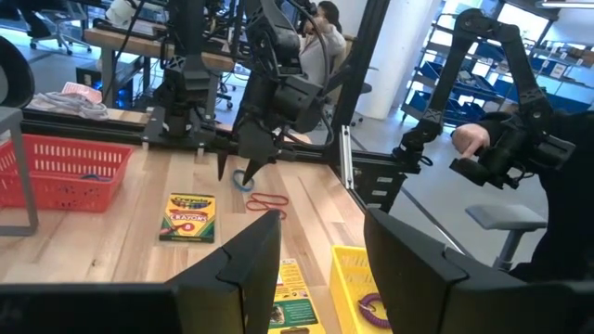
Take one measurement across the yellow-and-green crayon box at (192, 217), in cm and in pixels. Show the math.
Actual span ≈ 7.1 cm
Opposite edges: (163, 216), (214, 218)
Span in pixels = √((214 - 163)² + (218 - 216)²) = 51 px
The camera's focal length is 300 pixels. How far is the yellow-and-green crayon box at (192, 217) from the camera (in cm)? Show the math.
Depth = focal length · actual span / span in pixels = 300 · 7.1 / 51 = 41.8 cm
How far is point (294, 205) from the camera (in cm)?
55.5
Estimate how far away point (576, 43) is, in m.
4.274
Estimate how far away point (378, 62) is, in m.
4.012
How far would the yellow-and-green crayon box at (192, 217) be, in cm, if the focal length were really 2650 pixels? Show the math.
Depth = focal length · actual span / span in pixels = 2650 · 7.1 / 51 = 368.9 cm
